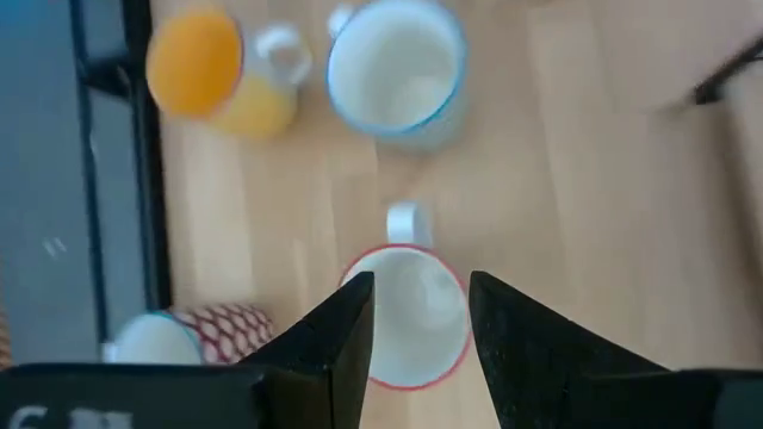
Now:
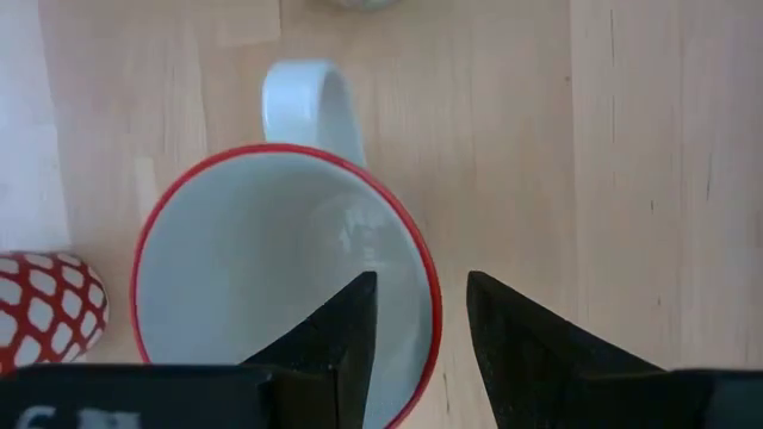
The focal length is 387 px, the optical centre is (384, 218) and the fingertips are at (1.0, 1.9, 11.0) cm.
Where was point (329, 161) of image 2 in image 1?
[418, 252]
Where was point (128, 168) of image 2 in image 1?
[289, 248]
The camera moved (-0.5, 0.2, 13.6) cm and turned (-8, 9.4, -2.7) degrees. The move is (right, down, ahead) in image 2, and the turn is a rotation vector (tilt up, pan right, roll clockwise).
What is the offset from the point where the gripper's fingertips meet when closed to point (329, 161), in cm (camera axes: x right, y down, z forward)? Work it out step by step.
Match in image 1: (418, 252)
Lens distortion: small, but the point shifts too little to triangulate reliably
Estimated depth ≈ 10.4 cm
Right of the camera = (x - centre x) · depth / focal length = (329 - 384) · 10.4 / 387 = -1.5 cm
Down from the camera = (y - centre y) · depth / focal length = (161 - 218) · 10.4 / 387 = -1.5 cm
From the fingertips = (right, down, depth) - fingertips = (-1.5, -1.5, 10.4) - (1.0, 1.9, 11.0) = (-2.5, -3.4, -0.6) cm
Would the fingertips close on that exact spot? no
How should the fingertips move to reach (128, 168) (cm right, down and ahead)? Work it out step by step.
Match in image 1: (289, 248)
Lens distortion: small
Without the rotation = (289, 248) rotated by (8, -9.4, 2.7) degrees = (218, 188)
Disparity in x = 218 - 128 = 90 px
Pixels from centre = 218 - 384 = -166 px
Depth = (focal length · move right - pixels from centre · move ahead) / disparity = (387 · (-0.5) - (-166) · 13.6) / 90 = (-193.5 - (-2257.6)) / 90 = 2064.1 / 90 = 22.9 cm
Right of the camera ≈ -15.3 cm
Down from the camera ≈ -3.0 cm
From the fingertips = (right, down, depth) - fingertips = (-15.3, -3.0, 22.9) - (1.0, 1.9, 11.0) = (-16.3, -4.9, 11.9) cm
Would the fingertips close on that exact spot? no
